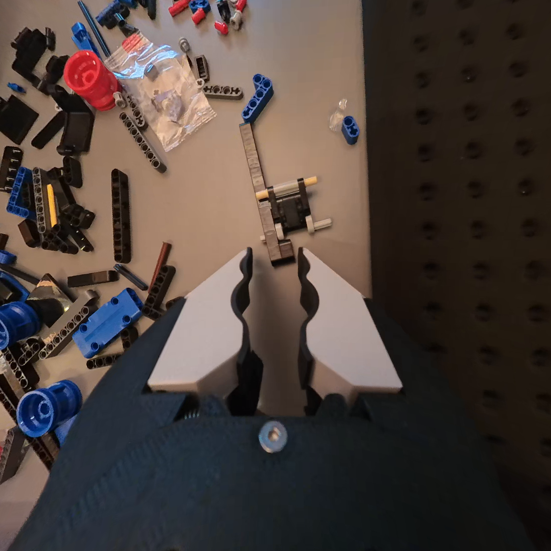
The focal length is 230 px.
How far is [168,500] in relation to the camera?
41 millimetres

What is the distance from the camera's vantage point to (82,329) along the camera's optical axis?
171 mm

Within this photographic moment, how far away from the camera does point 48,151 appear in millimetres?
194

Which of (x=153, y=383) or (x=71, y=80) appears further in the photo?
(x=71, y=80)

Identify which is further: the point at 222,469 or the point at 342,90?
the point at 342,90

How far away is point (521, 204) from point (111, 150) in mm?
273

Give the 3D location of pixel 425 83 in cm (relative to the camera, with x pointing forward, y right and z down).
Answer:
(13.0, 8.4, -10.8)

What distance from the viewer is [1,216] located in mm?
198

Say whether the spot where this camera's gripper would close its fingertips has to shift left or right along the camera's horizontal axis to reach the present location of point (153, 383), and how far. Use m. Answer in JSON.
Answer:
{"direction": "left", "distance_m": 0.033}

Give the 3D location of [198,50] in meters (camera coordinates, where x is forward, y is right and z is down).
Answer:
(0.177, -0.059, -0.172)

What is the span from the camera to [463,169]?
0.12 m

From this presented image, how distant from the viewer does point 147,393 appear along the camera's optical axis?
0.201 ft

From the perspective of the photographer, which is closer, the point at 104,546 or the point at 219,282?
the point at 104,546

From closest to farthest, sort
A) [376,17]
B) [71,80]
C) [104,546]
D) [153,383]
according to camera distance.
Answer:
1. [104,546]
2. [153,383]
3. [376,17]
4. [71,80]

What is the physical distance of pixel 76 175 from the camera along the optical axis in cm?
18.2

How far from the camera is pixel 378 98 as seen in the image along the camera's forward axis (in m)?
0.14

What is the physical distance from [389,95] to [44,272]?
27.9 centimetres

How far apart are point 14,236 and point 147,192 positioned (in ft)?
0.41

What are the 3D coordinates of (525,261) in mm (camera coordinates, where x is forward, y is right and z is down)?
(118, 127, -7)

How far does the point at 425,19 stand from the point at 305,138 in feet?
0.28

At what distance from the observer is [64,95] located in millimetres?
173

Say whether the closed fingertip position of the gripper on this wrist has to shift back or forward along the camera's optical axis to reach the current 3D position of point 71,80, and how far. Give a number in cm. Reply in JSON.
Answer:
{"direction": "forward", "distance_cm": 2.0}

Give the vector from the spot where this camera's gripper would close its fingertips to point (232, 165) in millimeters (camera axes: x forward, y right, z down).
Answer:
(16, -31, -65)

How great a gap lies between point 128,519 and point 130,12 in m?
0.31

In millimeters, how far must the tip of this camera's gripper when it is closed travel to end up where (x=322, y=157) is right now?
72

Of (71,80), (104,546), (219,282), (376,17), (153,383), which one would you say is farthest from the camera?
(71,80)

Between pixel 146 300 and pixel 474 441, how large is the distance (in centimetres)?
17.7
